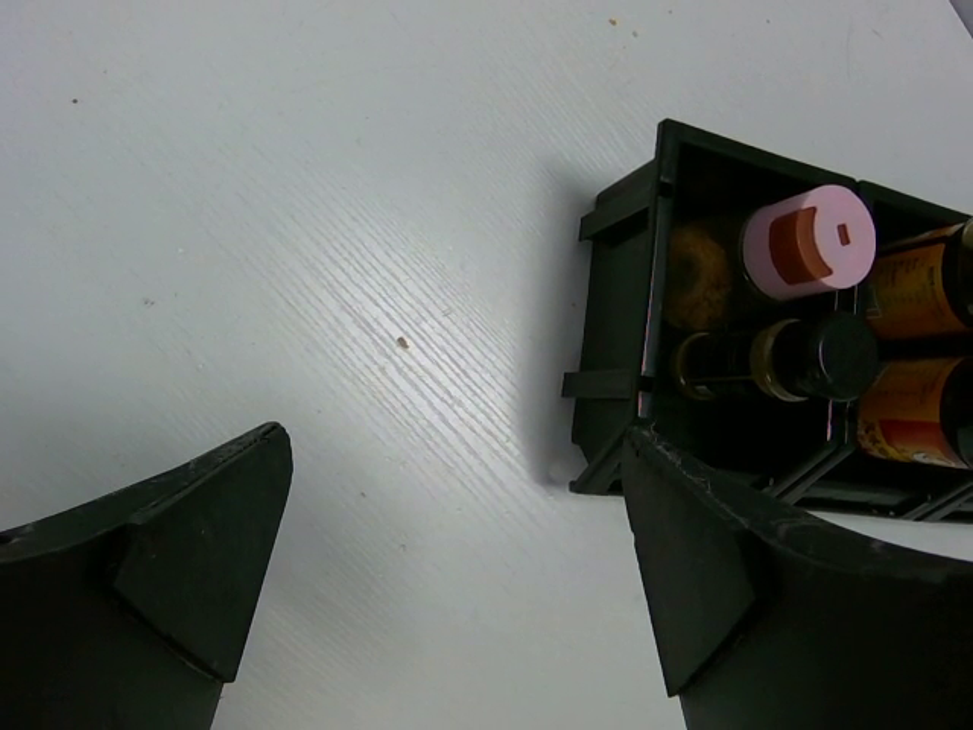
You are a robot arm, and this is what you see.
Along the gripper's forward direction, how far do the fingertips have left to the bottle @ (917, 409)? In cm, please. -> Around 9.6 centimetres to go.
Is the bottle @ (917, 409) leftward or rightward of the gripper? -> Looks like right.
